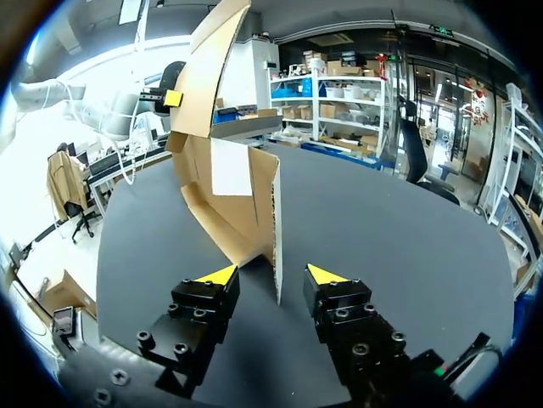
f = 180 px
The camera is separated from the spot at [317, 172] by 45.9 centimetres.
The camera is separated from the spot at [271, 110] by 230.9 centimetres.
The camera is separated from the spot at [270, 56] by 290.5 centimetres.
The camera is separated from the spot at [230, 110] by 208.7 centimetres.
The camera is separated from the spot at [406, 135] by 94.8 centimetres.
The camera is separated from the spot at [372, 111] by 206.3 centimetres.
